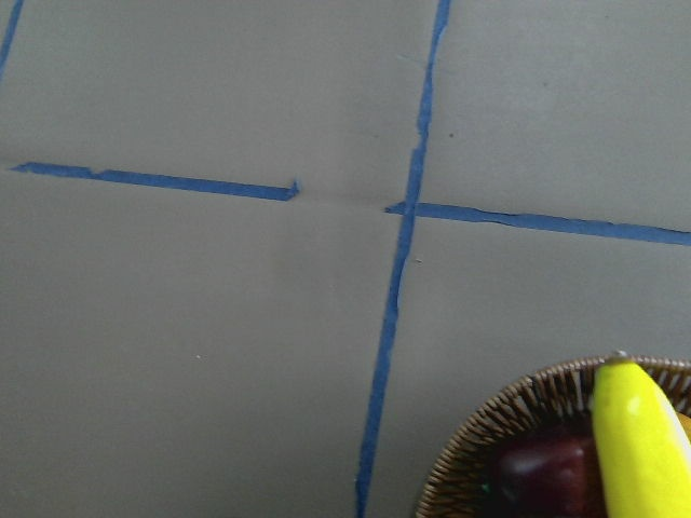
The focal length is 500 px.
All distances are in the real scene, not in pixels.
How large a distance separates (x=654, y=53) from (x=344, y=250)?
0.838 feet

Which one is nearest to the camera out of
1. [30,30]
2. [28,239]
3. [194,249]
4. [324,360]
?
[324,360]

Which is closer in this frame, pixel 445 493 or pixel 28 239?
pixel 445 493

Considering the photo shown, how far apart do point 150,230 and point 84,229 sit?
0.198 ft

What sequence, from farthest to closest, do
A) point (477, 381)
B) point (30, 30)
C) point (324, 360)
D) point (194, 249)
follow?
1. point (30, 30)
2. point (194, 249)
3. point (324, 360)
4. point (477, 381)

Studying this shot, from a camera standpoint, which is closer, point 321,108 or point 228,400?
point 228,400

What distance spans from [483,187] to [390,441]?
18.6cm

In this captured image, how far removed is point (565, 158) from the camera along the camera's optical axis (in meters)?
0.344

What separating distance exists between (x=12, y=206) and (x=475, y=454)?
420 millimetres

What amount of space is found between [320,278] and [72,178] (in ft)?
0.772

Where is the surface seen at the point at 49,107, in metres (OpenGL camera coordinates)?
(-0.264, 0.133, -0.441)

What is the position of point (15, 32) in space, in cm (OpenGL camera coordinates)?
(-31.1, 21.1, -46.5)

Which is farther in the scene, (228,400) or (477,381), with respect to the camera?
(228,400)

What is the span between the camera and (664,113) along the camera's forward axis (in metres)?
0.336

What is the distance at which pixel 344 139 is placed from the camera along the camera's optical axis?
379 mm

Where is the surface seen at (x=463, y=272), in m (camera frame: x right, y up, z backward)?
(0.080, -0.010, -0.343)

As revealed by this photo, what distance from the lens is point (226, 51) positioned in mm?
415

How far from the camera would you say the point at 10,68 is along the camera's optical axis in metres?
0.458

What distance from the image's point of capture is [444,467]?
283 mm

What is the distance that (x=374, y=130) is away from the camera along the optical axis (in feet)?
1.232

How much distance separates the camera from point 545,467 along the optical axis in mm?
258

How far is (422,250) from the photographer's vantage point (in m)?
0.352

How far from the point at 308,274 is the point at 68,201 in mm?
220
